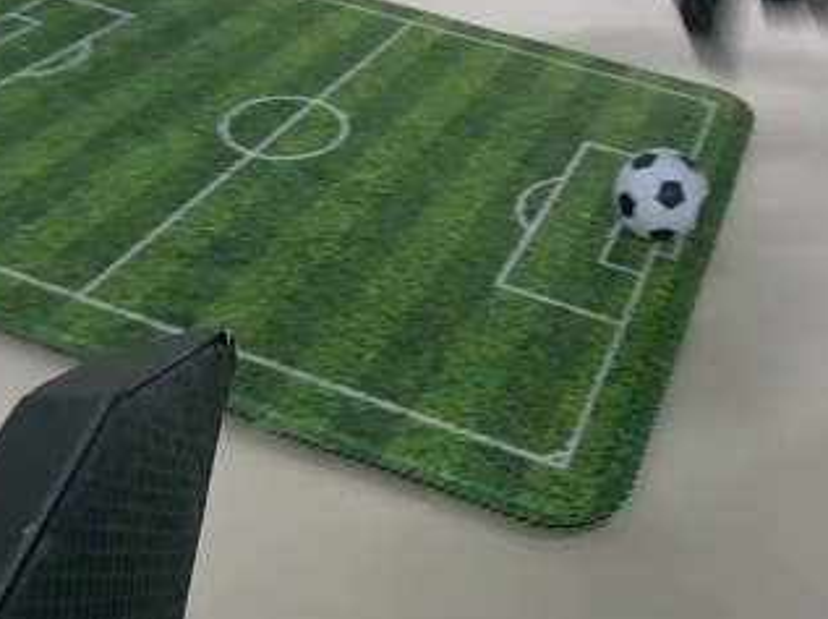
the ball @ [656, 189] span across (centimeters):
2.1
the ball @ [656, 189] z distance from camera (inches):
9.6
